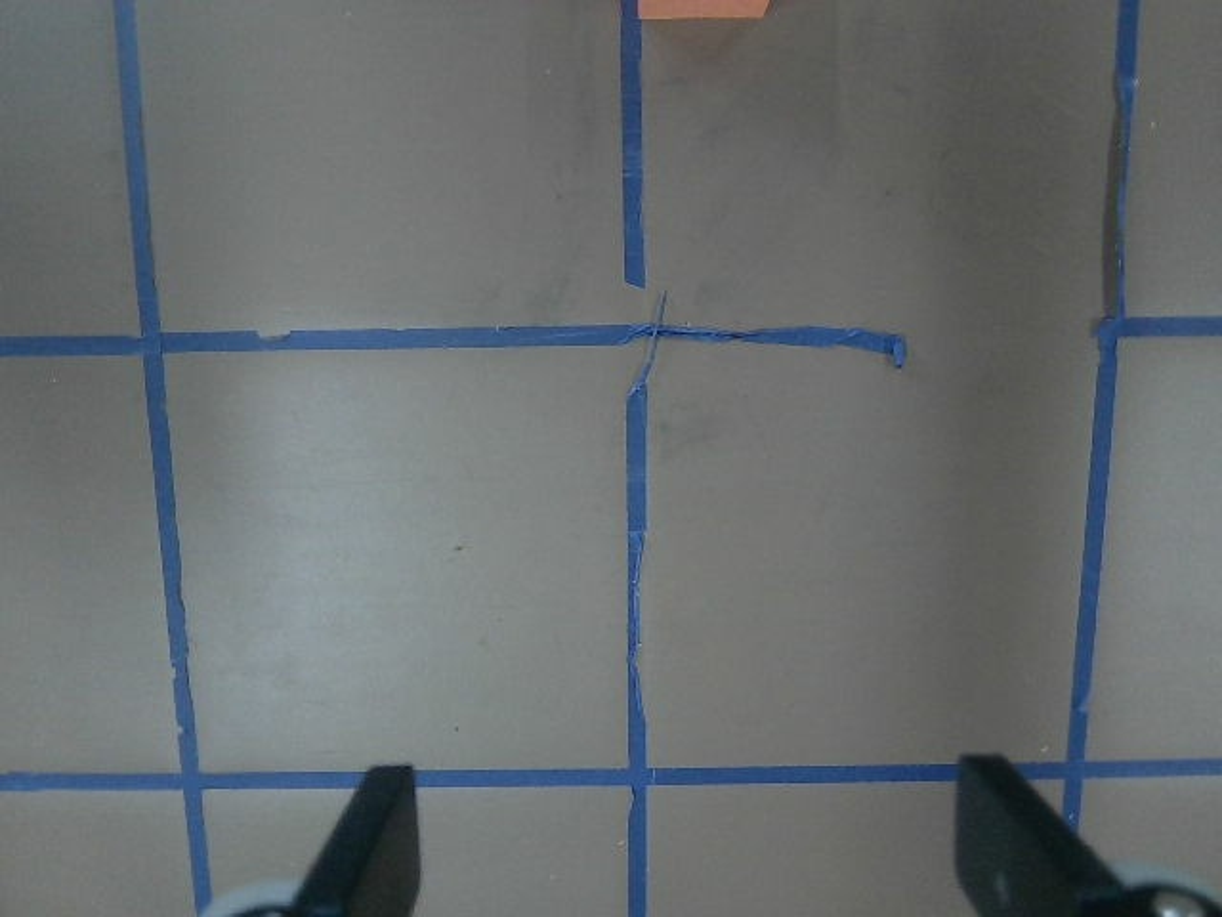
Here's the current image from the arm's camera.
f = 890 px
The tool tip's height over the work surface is 11.8 in.
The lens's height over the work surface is 17.6 in.
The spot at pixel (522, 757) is 0.0 in above the work surface.
